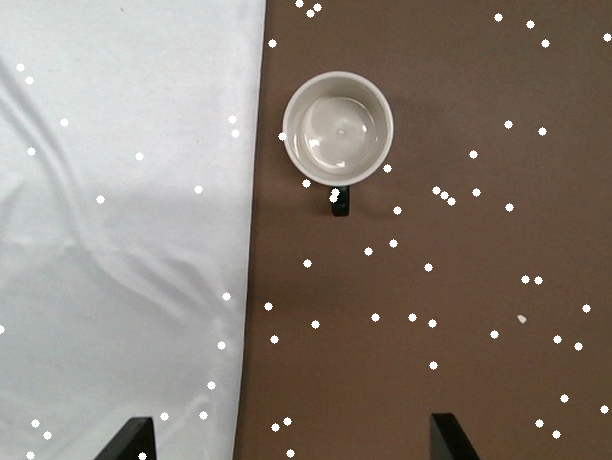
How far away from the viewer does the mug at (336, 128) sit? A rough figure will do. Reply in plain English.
About 48 centimetres from the camera.
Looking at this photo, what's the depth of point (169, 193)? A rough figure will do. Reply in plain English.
Close to 52 centimetres.
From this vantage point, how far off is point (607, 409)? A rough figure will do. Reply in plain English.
Its depth is about 50 centimetres.
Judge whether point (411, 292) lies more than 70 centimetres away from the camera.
nope
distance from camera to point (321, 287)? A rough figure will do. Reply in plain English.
52 centimetres.
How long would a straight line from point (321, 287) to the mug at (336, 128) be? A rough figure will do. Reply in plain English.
About 17 centimetres.
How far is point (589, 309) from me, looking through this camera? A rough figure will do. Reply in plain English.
I'd say 48 centimetres.
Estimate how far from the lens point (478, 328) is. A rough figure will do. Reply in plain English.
The depth is 50 centimetres.
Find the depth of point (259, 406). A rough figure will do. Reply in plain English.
The camera is 55 centimetres from point (259, 406).
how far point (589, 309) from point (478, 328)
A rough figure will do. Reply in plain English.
Approximately 12 centimetres.
